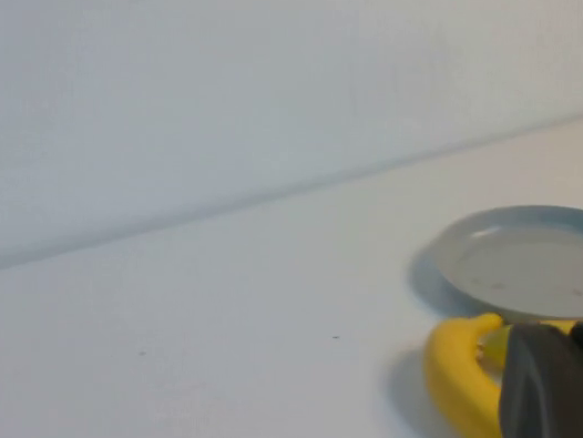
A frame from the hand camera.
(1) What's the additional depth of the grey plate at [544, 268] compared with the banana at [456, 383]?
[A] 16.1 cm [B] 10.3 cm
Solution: [A]
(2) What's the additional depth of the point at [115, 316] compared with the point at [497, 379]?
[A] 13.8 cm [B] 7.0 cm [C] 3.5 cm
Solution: [A]
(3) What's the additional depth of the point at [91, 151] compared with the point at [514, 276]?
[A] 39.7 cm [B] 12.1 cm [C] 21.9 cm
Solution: [B]
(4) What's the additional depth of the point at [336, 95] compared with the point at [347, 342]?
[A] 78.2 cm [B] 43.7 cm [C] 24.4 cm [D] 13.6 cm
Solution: [C]
